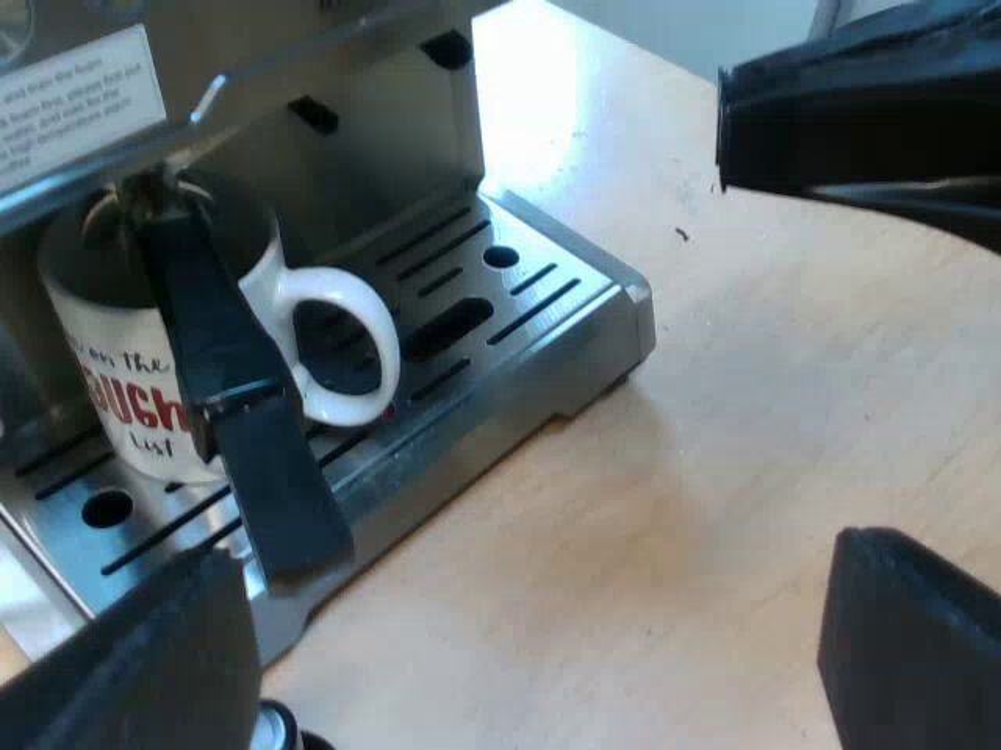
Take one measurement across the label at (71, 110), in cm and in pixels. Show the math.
Real size ≈ 2.3 cm
Edge pixels: (48, 58), (90, 150)
Apparent size = √((90 - 48)² + (150 - 58)²) = 101 px
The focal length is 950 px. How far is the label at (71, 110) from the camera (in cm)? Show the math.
Distance from the camera = focal length · real size / apparent size = 950 · 2.3 / 101 = 21.6 cm
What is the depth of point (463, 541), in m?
0.43
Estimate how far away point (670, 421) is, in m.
0.49
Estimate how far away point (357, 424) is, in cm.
38.7
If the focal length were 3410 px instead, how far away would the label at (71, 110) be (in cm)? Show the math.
Distance from the camera = focal length · real size / apparent size = 3410 · 2.3 / 101 = 77.7 cm
